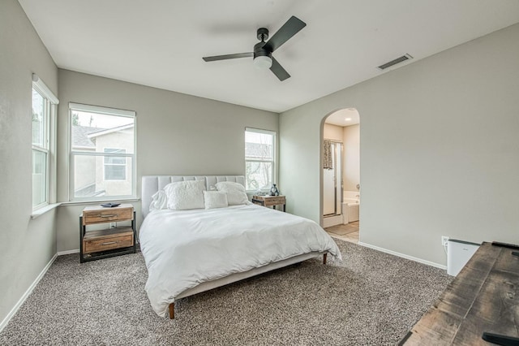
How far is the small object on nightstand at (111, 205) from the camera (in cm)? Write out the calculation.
Opposite edges: (100, 204), (120, 204)
Real span: about 29.9 cm
Apparent span = 120 - 100 = 20 px
Focal length: about 220 px
Depth = focal length * real span / apparent span = 220 * 29.9 / 20 = 328.9 cm
